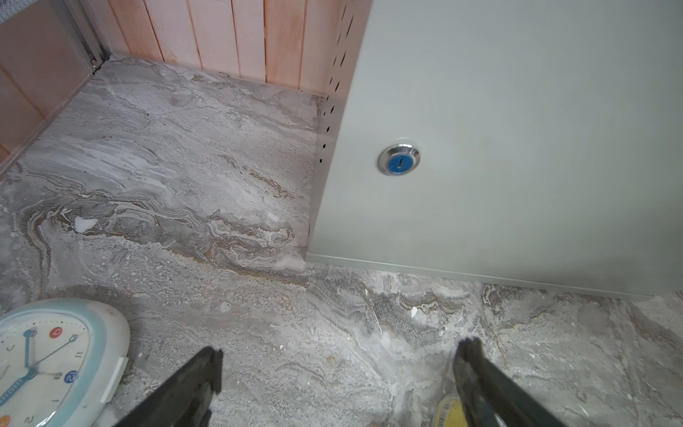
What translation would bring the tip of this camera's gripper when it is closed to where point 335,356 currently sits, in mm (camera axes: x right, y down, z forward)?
(2, 81, 156)

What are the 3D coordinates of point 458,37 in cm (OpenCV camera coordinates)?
(5.3, -7.3, 10.2)

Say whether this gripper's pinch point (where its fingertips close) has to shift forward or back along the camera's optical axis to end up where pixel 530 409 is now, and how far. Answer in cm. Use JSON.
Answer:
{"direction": "back", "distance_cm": 3.2}

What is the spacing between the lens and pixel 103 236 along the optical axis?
0.260m

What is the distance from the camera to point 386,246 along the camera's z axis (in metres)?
0.259

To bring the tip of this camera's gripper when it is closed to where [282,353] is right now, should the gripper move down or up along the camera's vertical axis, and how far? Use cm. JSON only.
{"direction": "down", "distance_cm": 7.4}

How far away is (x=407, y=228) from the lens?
227 mm

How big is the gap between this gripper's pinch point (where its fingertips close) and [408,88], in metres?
0.122

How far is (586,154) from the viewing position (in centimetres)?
14.9

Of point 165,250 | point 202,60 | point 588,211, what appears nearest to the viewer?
point 588,211

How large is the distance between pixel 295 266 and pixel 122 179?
0.778 feet

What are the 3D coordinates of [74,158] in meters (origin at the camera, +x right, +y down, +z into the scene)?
(-0.323, -0.073, 0.297)

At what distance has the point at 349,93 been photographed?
124 mm

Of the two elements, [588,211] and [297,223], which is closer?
[588,211]

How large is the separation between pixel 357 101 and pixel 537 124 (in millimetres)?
102

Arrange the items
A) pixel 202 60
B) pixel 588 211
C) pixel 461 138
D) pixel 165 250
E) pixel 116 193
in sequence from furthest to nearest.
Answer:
pixel 202 60 > pixel 116 193 > pixel 165 250 > pixel 588 211 > pixel 461 138

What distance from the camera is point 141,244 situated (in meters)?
0.263

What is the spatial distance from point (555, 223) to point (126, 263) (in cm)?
41.7

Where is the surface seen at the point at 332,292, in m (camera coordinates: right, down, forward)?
(-0.003, 0.079, 0.281)

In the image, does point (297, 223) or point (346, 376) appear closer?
point (346, 376)

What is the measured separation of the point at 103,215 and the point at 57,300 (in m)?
0.102

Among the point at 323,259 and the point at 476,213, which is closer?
the point at 476,213

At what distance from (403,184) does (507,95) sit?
0.076 meters

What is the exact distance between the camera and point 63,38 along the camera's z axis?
363mm

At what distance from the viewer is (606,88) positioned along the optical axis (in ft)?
0.383

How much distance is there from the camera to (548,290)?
34.9 cm

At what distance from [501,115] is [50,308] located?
13.67 inches
